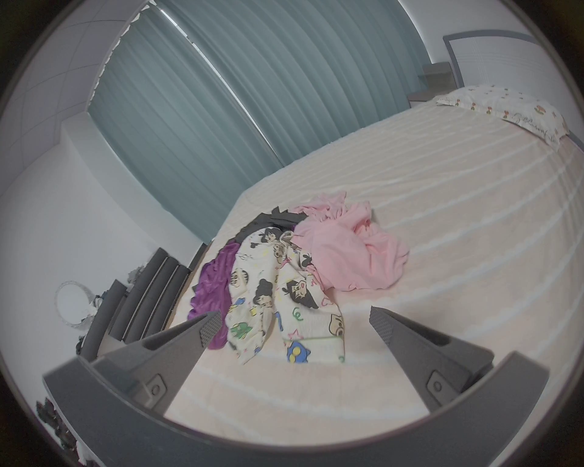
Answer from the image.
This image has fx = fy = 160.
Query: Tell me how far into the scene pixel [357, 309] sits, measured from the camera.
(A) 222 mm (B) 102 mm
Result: (A) 222 mm
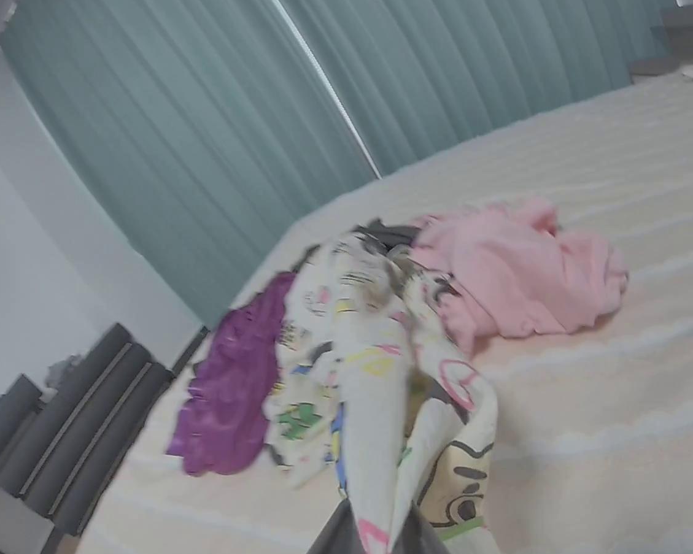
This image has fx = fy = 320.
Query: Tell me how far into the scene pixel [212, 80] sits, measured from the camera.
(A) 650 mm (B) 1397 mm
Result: (B) 1397 mm
